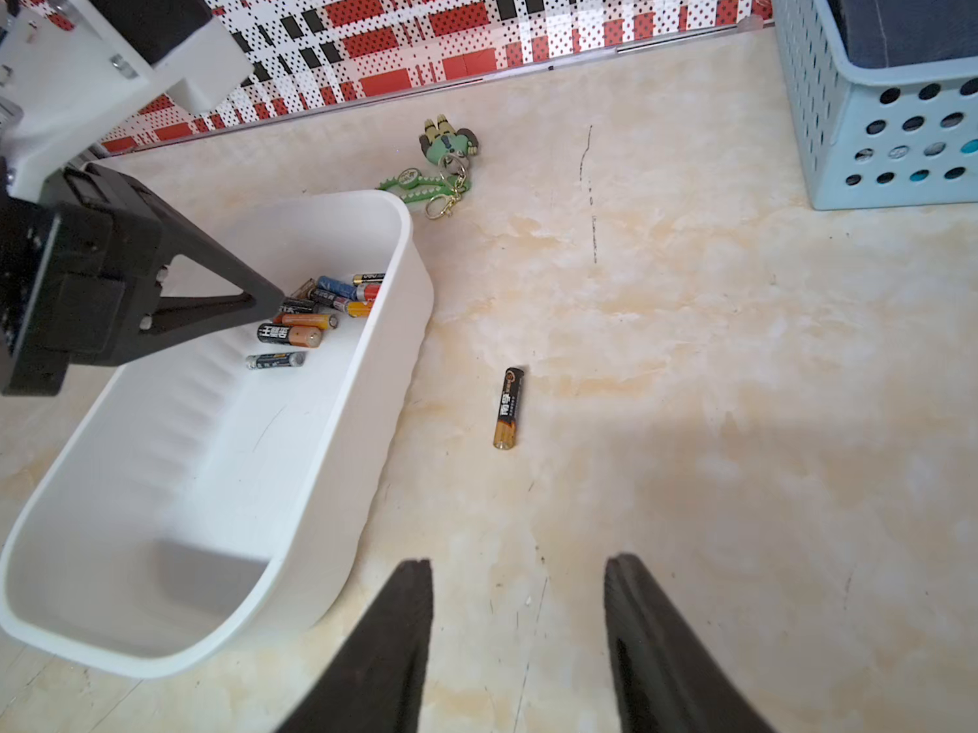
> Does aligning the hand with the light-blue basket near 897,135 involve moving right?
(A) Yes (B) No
(A)
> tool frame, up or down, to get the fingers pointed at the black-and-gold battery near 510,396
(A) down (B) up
(A)
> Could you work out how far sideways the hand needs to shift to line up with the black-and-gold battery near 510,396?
left by 0.003 metres
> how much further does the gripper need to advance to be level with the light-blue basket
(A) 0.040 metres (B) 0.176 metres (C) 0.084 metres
(B)
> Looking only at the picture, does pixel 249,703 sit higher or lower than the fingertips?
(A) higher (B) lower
(B)
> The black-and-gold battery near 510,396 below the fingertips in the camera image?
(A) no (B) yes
(A)
